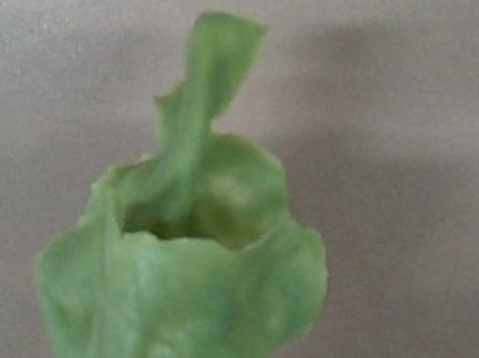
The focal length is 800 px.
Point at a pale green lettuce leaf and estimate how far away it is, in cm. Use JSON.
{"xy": [179, 316], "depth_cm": 12.2}
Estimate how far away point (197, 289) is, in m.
0.12
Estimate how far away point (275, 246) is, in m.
0.12
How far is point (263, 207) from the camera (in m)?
0.13
